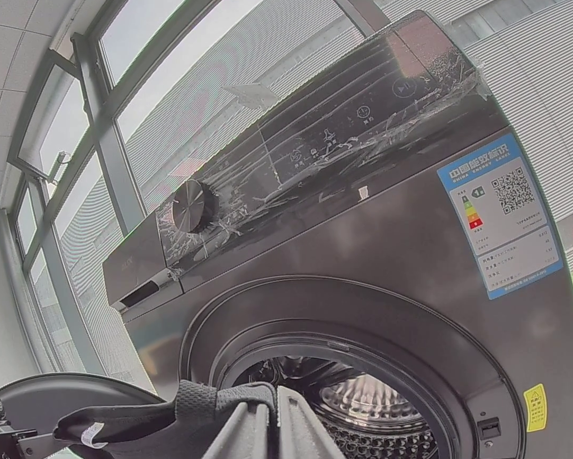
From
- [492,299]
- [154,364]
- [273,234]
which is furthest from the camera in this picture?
[154,364]

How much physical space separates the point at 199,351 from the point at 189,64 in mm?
1444

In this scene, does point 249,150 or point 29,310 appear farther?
point 29,310

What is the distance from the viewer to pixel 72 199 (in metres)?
1.893

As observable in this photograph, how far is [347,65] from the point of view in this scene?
218 millimetres

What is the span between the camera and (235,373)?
0.318 meters

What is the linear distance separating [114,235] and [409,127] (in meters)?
1.917

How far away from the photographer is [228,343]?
0.323 meters

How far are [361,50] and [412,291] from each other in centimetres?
20.7

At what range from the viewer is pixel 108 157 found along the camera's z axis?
142.2 centimetres

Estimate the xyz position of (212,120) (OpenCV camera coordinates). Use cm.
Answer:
(-35.1, -52.8, 124.9)

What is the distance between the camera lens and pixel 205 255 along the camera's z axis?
0.989ft

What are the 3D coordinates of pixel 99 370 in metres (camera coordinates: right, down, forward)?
(-1.607, 1.212, 1.886)

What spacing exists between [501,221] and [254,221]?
0.210 m

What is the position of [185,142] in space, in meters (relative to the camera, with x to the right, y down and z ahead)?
(-0.512, -0.452, 1.332)

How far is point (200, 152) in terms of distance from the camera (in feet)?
4.238

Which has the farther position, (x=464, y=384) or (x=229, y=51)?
(x=229, y=51)

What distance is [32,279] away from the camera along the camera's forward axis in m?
2.590

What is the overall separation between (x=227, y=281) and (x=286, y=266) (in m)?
0.076

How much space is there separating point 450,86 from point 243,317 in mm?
297

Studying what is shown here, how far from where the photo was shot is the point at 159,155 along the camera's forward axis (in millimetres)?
1420

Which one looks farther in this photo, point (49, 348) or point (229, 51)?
point (49, 348)

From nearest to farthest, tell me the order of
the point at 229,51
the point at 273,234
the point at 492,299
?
the point at 492,299
the point at 273,234
the point at 229,51
